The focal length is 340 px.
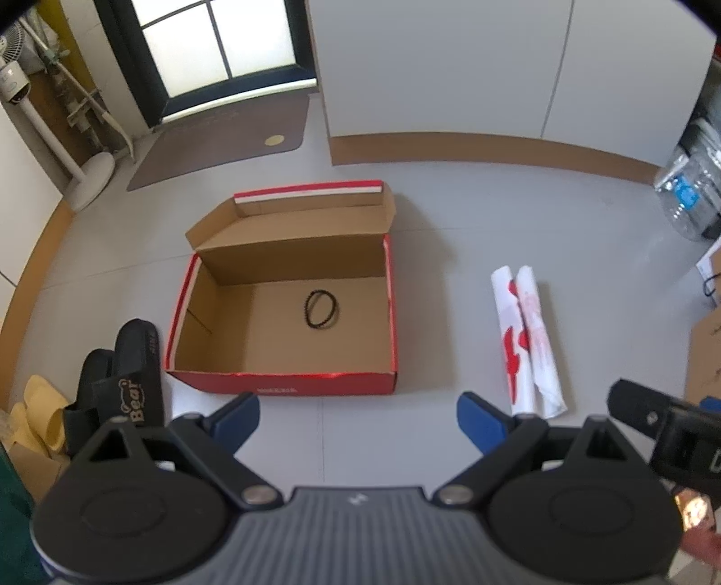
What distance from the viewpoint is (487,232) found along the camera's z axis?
21.37 inches

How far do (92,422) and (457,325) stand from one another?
23.08 inches

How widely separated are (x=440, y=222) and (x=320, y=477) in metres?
0.45

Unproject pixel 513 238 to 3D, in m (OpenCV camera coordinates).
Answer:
(0.273, -0.128, 0.533)

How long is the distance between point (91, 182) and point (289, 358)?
3.208ft

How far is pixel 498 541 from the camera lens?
0.04m

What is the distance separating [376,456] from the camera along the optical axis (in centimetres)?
38.9

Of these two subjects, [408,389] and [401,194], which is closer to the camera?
[408,389]

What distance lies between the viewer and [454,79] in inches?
18.51

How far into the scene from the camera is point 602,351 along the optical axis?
42.2 cm

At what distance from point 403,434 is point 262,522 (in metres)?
0.38

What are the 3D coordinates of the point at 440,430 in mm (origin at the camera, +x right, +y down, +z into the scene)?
(103, 156, 398)

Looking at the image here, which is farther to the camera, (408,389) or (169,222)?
(169,222)

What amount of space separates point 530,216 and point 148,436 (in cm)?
65.5

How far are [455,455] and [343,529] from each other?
383 millimetres

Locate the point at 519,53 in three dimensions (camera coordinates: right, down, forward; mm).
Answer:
(278, -451, 397)

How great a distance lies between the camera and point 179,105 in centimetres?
85.5

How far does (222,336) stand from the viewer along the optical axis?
0.49 metres

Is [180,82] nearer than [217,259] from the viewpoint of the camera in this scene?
No

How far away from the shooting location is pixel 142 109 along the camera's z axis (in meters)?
0.81

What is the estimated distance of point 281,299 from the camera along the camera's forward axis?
516 mm
